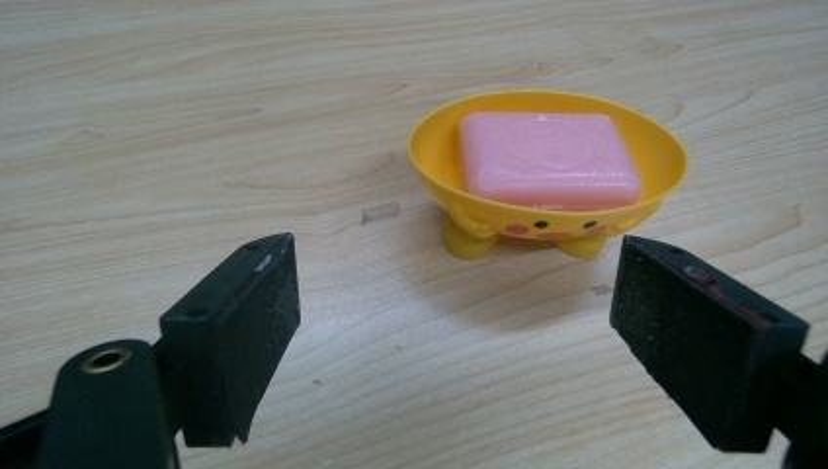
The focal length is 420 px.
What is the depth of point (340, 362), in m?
0.188
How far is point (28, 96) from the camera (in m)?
0.262
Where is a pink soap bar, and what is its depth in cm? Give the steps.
Location: (547, 161)
Opposite edges: (463, 159), (631, 163)
Span in pixels = √((631 − 463)² + (163 − 159)²) = 168 px
Real span ≈ 7.4 cm
Distance from the camera = focal length × real span / span in pixels = 420 × 7.4 / 168 = 18.5 cm
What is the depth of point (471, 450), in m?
0.172
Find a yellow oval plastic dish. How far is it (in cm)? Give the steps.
Location: (481, 219)
Opposite edges: (421, 176), (684, 171)
Span in pixels = √((684 − 421)² + (176 − 171)²) = 263 px
Real span ≈ 11.8 cm
Distance from the camera = focal length × real span / span in pixels = 420 × 11.8 / 263 = 18.8 cm
